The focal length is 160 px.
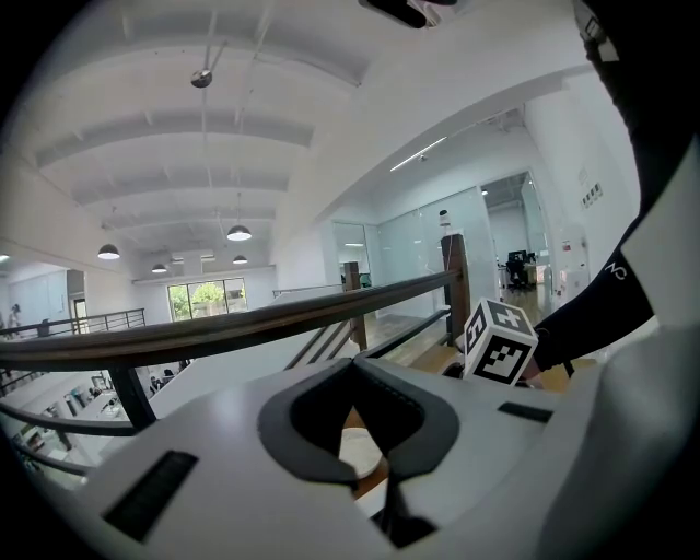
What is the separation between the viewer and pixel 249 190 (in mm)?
3250

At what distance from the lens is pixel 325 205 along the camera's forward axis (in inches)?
92.73

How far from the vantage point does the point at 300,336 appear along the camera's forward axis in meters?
1.855

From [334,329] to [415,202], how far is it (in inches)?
116.77

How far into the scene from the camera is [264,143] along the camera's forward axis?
89.56 inches

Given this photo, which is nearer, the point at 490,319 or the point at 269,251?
the point at 490,319

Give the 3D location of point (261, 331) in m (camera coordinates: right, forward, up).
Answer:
(-0.191, 0.322, -0.114)

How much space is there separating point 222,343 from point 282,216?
4.527 meters

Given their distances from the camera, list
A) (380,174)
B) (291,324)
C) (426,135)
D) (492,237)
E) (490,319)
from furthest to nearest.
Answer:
(492,237)
(380,174)
(426,135)
(291,324)
(490,319)

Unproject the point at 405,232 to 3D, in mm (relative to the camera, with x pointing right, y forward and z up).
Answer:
(1219, 3553, 1055)

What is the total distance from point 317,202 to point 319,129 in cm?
133.8

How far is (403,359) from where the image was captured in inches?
75.16

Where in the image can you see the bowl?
(358, 452)

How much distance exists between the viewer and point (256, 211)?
171.06 inches

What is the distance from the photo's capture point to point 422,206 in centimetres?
309.6

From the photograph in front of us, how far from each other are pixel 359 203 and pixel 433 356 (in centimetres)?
387.4

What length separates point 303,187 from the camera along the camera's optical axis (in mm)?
2902

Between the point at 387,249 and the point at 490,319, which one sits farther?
the point at 387,249
